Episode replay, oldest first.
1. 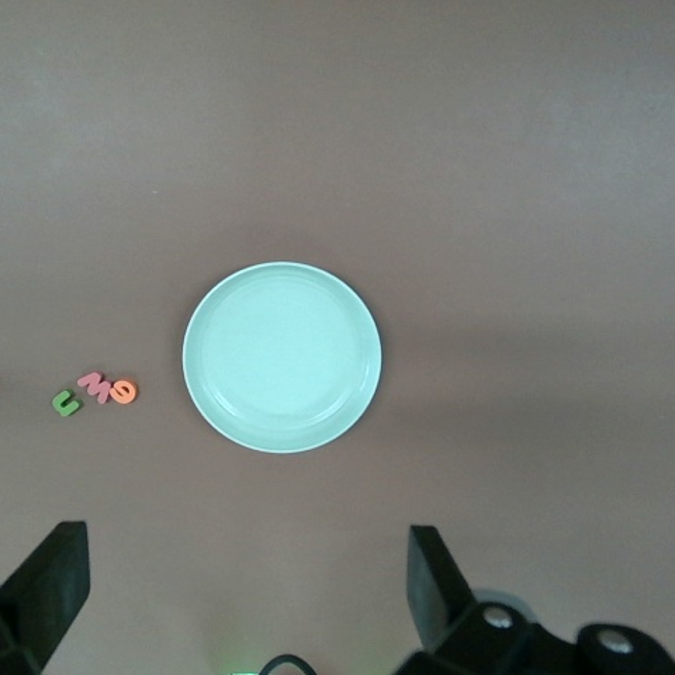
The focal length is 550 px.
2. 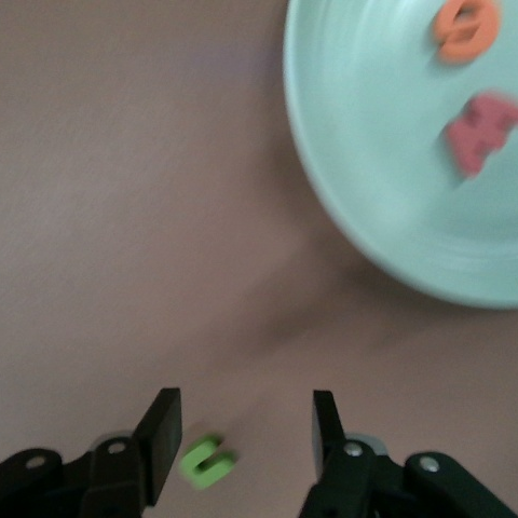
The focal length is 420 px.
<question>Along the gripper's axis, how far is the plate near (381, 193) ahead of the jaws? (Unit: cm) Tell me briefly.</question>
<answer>3.2 centimetres ahead.</answer>
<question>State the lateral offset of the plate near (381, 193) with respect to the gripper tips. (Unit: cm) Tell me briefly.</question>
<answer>5.8 centimetres right to line up with the plate near (381, 193).</answer>
